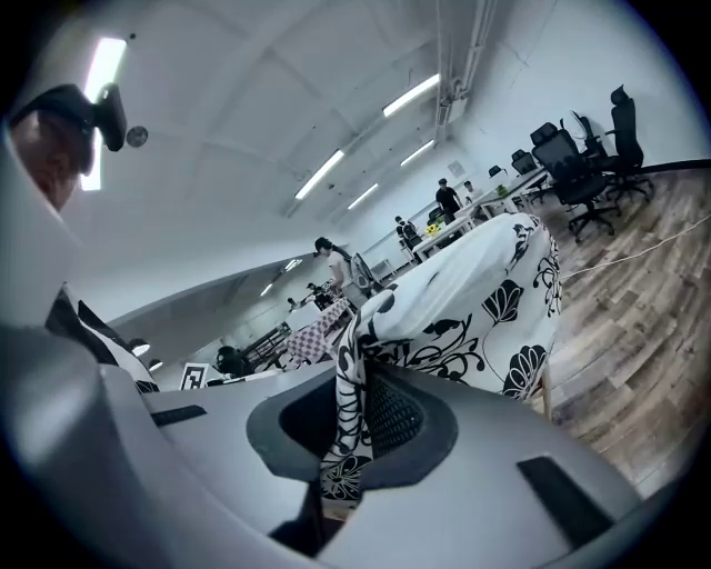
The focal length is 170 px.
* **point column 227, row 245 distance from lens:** 274.9 centimetres
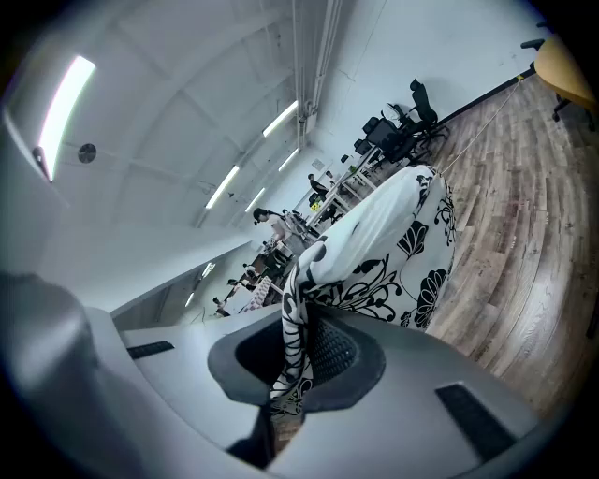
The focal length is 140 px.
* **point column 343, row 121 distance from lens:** 360.3 centimetres
